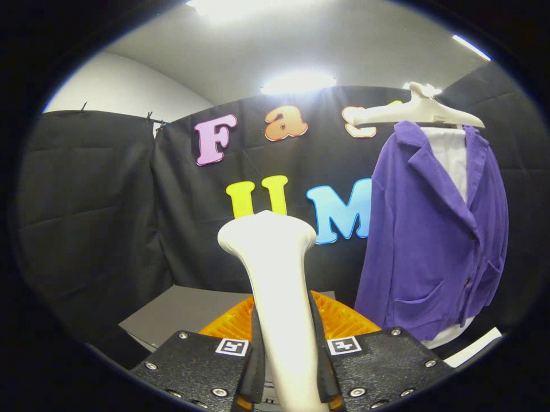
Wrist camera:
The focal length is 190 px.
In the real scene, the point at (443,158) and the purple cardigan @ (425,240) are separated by 19.4 cm, point to point.
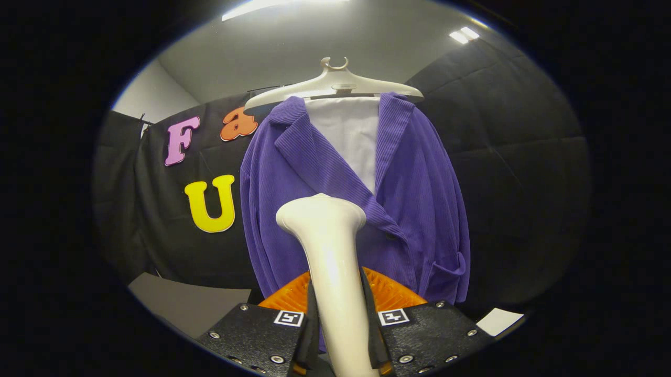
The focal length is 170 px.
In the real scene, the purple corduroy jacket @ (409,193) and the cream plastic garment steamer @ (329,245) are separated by 15.3 cm, point to point.
